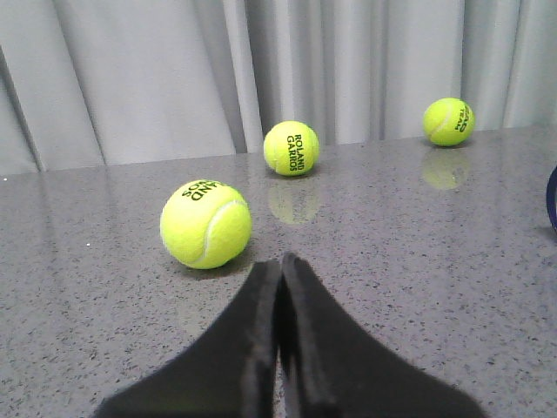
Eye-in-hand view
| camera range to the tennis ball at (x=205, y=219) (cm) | 30.2 |
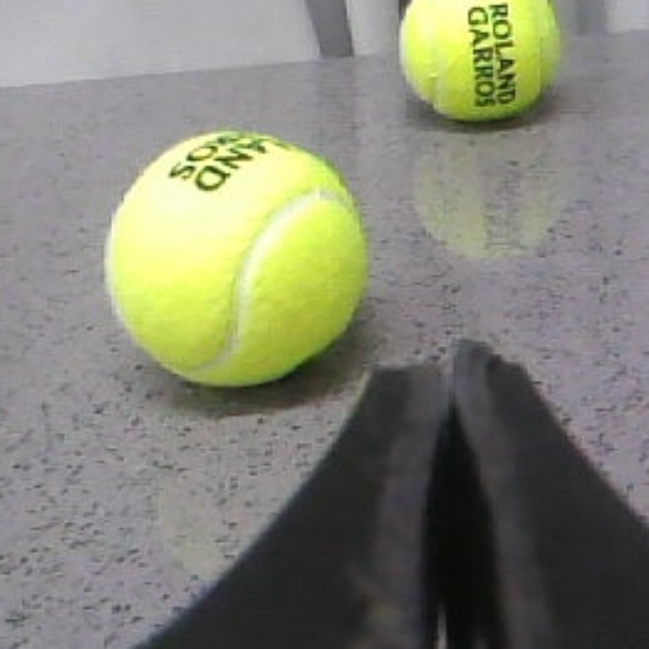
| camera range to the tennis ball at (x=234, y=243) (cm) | 30.1 |
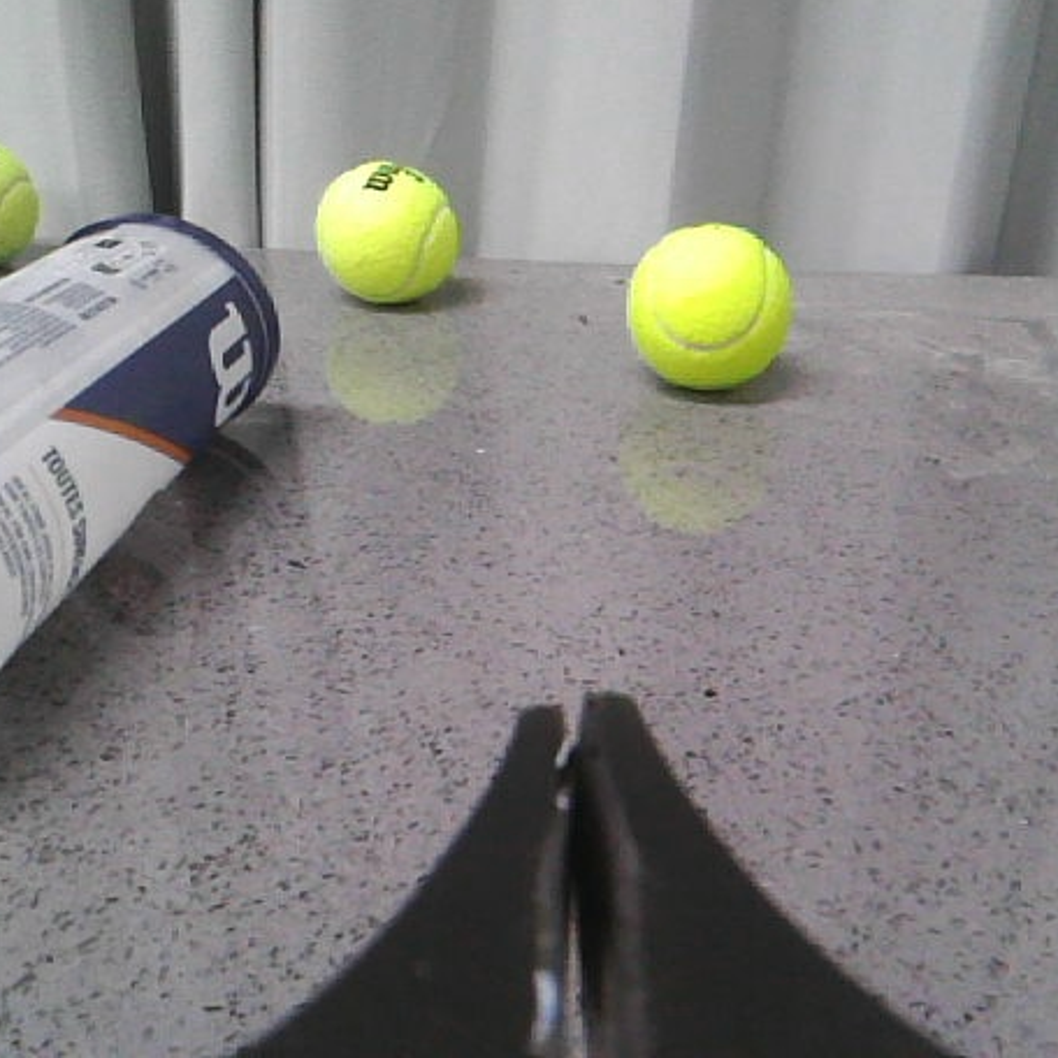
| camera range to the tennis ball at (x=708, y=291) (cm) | 43.6 |
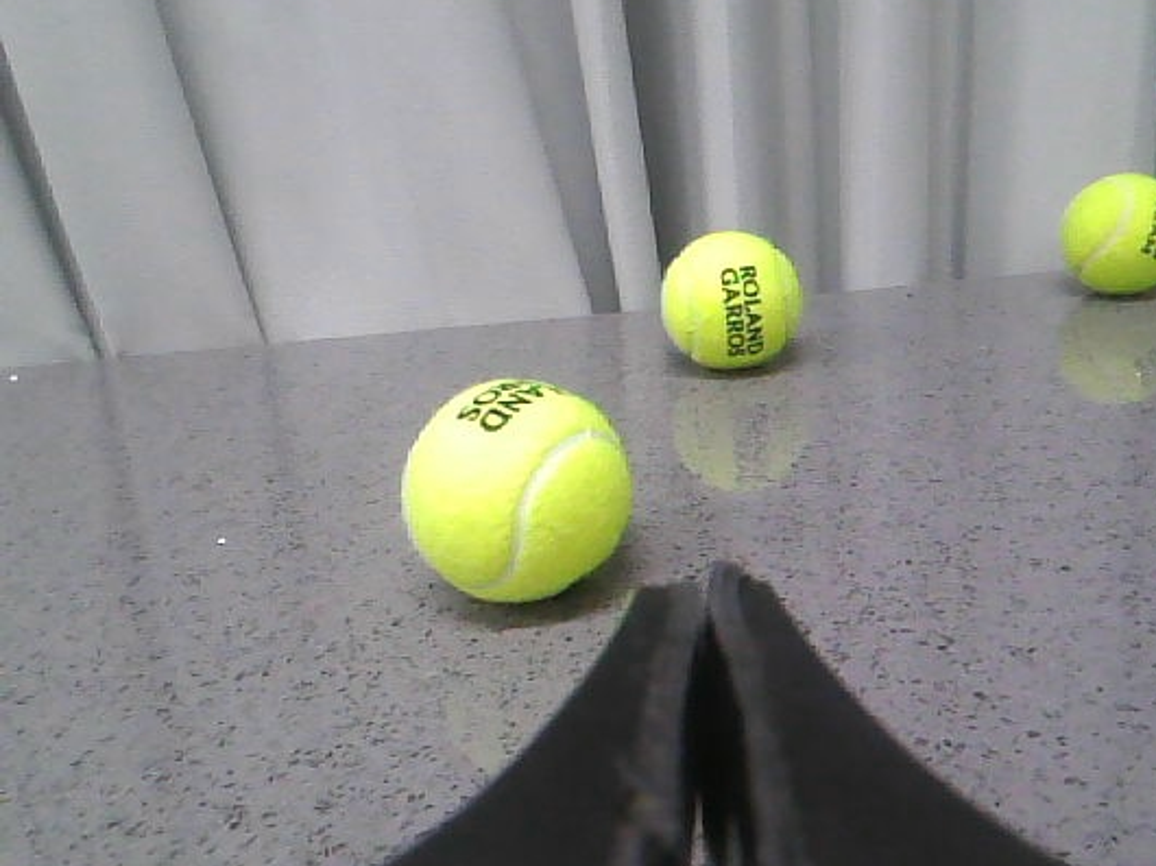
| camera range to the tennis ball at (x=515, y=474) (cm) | 30.2 |
